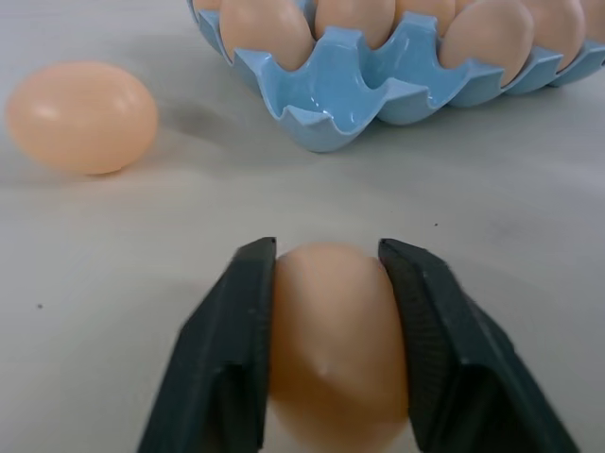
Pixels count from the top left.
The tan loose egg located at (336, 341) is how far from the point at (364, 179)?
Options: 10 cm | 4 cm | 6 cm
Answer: 10 cm
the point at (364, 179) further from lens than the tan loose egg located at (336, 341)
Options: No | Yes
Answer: Yes
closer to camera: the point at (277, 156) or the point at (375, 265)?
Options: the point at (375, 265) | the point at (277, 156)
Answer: the point at (375, 265)
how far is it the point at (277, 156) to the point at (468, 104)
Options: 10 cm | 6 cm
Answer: 10 cm
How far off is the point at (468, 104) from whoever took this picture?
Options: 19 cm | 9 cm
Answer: 19 cm
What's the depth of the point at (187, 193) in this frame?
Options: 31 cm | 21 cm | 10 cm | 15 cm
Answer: 15 cm
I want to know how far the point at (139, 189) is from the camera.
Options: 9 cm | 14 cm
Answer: 14 cm
